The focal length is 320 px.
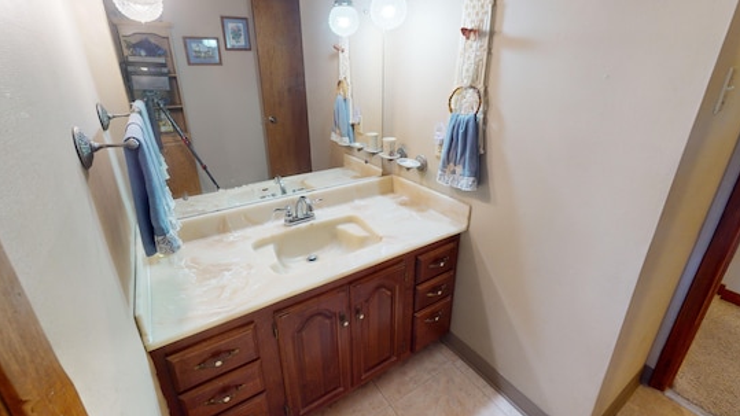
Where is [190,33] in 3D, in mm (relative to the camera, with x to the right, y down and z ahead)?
(-716, -699, 1252)

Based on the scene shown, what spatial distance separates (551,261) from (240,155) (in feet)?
4.68

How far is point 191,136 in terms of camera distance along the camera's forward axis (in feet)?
4.55

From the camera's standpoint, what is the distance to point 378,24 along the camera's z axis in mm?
1498

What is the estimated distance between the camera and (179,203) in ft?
4.83

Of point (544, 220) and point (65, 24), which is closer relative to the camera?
point (65, 24)

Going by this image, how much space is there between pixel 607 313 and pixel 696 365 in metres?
1.21

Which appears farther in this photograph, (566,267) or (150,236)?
(566,267)

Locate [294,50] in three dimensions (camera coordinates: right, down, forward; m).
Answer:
(-0.36, -0.76, 1.51)

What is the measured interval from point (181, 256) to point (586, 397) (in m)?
1.71

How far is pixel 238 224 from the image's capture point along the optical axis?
1561 mm

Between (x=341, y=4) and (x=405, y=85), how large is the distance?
0.51 meters

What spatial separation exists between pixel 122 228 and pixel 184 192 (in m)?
0.46

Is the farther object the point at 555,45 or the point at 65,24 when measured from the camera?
the point at 555,45

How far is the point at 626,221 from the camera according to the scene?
1.03m

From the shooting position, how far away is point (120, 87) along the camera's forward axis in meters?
1.22

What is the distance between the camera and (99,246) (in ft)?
2.15

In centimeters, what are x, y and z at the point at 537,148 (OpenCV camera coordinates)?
(64, -23, 121)

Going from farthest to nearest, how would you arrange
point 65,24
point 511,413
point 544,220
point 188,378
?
point 511,413 > point 544,220 > point 188,378 > point 65,24

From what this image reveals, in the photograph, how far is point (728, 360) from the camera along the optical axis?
1.79 meters

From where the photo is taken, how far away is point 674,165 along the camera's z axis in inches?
35.5

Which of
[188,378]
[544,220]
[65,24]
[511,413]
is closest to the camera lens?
[65,24]

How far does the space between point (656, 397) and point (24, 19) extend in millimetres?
2547
